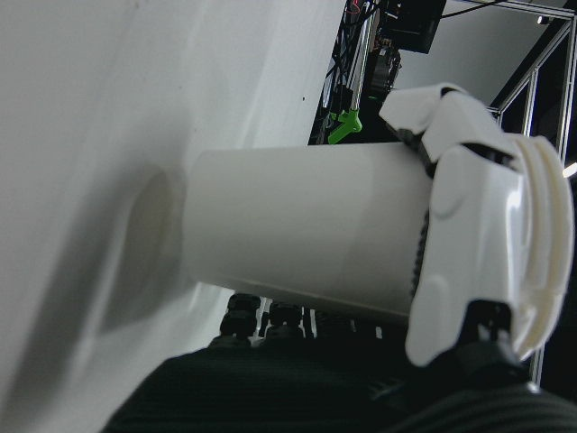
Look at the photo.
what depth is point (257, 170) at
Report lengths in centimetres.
12.6 cm.
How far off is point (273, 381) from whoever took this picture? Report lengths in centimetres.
8.1 cm.
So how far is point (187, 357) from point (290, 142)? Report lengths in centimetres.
33.5 cm.
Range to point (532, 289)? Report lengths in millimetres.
91 mm.
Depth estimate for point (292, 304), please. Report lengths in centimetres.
12.7 cm.
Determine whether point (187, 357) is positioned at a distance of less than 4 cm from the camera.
No.
